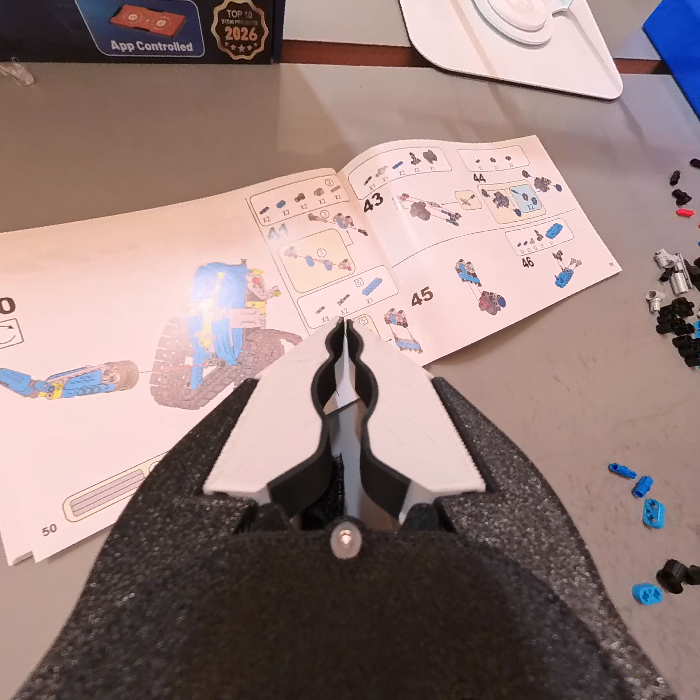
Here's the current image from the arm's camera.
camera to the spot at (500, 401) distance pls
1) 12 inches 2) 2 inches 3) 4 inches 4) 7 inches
4) 7 inches
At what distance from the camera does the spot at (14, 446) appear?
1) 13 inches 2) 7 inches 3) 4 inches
3) 4 inches
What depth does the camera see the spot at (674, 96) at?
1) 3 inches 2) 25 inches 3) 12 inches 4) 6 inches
3) 12 inches
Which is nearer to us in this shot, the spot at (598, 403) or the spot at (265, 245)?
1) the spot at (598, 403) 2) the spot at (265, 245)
2) the spot at (265, 245)
